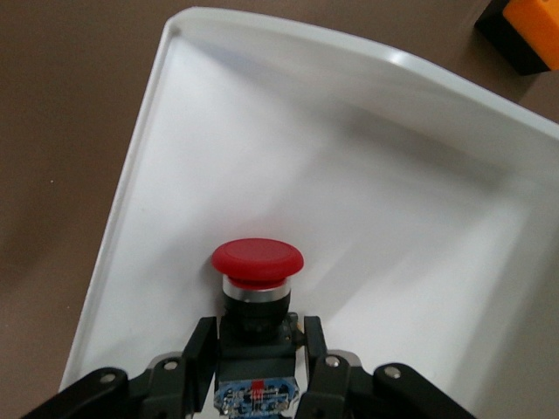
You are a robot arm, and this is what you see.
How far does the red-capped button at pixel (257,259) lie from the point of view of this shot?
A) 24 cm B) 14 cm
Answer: B) 14 cm
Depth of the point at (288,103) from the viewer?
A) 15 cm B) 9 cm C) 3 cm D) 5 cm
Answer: A) 15 cm
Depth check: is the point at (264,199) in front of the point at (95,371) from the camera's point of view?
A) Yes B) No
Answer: B) No
